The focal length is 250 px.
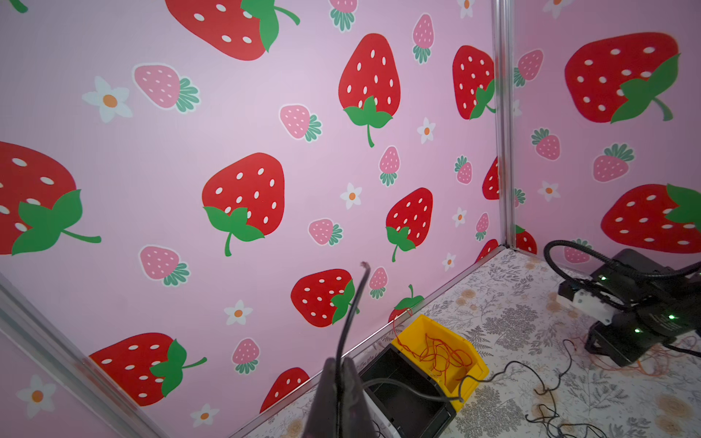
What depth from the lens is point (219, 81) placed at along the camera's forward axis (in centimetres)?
46.4

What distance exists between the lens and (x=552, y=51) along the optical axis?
0.607m

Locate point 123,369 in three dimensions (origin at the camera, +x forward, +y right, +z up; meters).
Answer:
(0.515, -0.456, -0.276)

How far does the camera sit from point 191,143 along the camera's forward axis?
0.471 meters

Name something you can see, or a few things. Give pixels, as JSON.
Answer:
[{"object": "black cable", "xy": [348, 326]}]

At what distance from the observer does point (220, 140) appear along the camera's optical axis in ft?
1.605

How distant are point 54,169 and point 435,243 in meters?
0.888

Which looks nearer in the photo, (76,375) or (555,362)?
(76,375)

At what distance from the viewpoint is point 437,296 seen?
32.31 inches

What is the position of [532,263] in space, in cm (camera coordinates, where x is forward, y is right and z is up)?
(79.7, 62.7, -10.3)

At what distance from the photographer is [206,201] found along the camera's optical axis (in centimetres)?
50.7

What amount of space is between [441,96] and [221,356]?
2.793 feet

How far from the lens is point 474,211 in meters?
0.847

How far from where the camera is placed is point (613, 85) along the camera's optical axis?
54.1 centimetres

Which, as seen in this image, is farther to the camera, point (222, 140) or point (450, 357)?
point (450, 357)

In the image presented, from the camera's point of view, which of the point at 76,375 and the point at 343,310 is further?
the point at 343,310

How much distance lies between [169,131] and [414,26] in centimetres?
58.5

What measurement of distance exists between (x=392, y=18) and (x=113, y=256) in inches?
29.37
